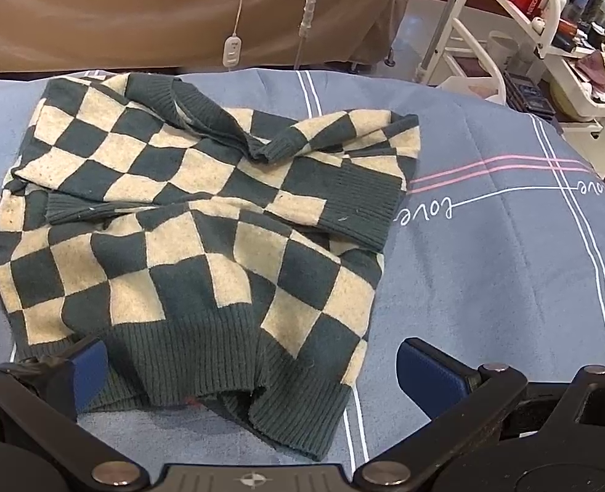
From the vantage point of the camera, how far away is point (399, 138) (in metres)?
0.487

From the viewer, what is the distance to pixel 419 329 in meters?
0.408

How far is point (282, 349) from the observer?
0.369 metres

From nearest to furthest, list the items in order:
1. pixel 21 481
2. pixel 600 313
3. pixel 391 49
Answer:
pixel 21 481 < pixel 600 313 < pixel 391 49

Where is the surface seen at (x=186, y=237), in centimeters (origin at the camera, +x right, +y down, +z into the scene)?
(-9.4, -0.7, 36.2)

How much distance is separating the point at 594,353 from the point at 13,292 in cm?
55.8

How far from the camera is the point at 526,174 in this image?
48.1cm

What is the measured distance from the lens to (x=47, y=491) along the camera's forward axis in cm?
4.7

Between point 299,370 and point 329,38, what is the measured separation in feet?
3.555

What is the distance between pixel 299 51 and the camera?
46.45 inches

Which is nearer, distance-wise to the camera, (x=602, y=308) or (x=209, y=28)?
(x=602, y=308)

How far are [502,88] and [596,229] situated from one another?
59.3 cm

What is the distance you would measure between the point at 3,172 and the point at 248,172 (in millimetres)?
269

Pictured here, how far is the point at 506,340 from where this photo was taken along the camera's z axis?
39.3 centimetres

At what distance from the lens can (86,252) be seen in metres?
0.354

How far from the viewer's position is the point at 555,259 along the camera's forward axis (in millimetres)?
429

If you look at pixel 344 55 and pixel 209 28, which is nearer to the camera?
pixel 209 28

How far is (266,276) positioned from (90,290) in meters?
0.152

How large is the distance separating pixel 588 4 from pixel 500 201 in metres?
0.731

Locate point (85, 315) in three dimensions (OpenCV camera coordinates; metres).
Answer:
(-0.178, 0.059, 0.343)

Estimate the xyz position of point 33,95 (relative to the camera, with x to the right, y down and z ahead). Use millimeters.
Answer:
(-326, -184, 463)

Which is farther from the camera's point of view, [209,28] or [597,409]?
[209,28]

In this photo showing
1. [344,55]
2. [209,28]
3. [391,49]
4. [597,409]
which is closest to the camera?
[597,409]
